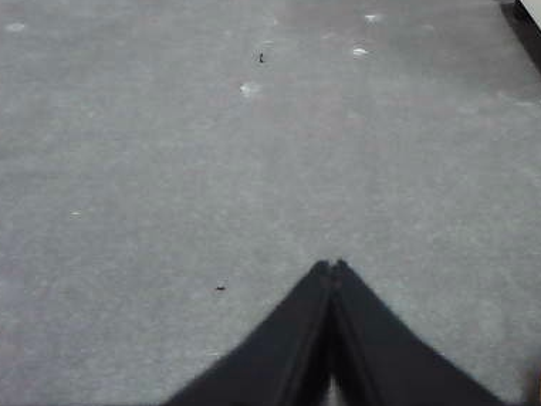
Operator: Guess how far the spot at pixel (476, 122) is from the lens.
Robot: 401 mm
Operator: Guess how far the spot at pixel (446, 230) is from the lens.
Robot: 319 mm
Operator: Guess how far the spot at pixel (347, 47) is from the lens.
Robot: 500 mm
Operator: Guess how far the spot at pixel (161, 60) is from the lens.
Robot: 490 mm
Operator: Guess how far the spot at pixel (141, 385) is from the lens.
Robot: 258 mm
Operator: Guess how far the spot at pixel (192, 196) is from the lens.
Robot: 352 mm
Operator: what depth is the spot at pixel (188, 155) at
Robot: 384 mm
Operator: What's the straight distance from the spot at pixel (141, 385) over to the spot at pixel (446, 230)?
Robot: 159 mm
